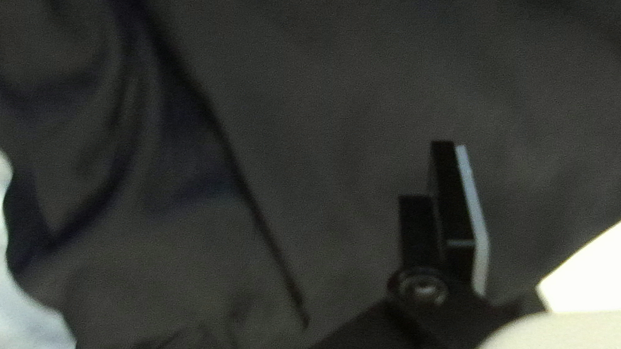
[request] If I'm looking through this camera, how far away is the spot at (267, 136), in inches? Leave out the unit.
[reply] 8.3
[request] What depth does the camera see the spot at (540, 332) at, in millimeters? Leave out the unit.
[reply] 73
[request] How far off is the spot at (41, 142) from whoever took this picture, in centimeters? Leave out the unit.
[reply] 22.1
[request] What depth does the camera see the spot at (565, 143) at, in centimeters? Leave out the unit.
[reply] 18.9
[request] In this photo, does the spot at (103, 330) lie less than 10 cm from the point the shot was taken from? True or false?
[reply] false
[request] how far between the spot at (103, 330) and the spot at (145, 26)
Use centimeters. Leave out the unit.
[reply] 13.9
